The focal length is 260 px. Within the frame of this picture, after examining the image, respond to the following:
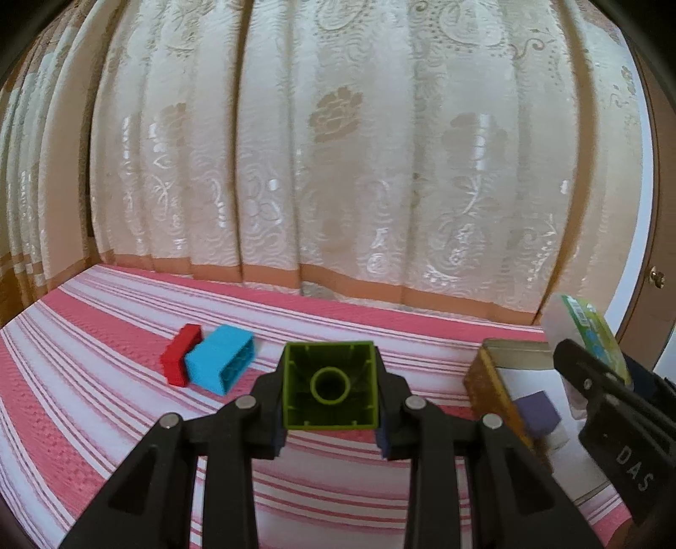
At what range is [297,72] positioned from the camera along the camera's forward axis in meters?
0.27

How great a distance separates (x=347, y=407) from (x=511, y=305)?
0.41 metres

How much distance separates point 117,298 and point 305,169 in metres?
0.35

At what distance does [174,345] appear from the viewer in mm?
202

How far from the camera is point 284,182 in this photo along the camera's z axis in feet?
1.01

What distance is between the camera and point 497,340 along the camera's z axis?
23.4 centimetres

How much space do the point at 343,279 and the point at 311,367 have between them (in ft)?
0.95

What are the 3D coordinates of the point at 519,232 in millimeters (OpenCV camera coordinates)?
(291, -88, 316)

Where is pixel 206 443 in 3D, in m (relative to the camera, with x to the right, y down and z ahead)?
(-0.038, 0.047, 0.062)

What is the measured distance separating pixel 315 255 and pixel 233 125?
0.23 m

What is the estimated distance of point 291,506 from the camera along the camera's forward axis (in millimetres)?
122

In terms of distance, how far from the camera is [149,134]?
11.19 inches

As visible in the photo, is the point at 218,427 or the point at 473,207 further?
the point at 473,207

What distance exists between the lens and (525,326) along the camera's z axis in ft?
1.20

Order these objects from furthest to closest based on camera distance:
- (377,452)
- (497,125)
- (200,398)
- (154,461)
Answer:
(497,125), (200,398), (377,452), (154,461)

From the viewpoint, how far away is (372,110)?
0.25 m

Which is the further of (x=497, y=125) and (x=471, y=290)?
(x=471, y=290)

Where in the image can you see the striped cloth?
(85, 401)
